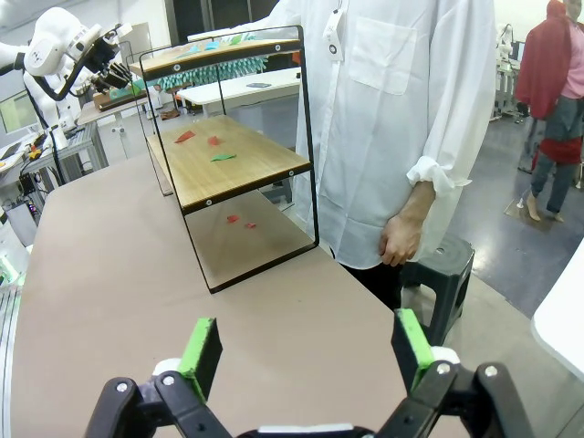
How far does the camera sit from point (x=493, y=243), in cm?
160.0

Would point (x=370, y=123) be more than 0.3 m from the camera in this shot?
yep

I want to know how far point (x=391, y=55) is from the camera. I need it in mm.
479

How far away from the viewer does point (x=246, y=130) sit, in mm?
649

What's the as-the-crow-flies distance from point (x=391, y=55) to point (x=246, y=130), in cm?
32.2

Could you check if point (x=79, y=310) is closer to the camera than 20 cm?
nope

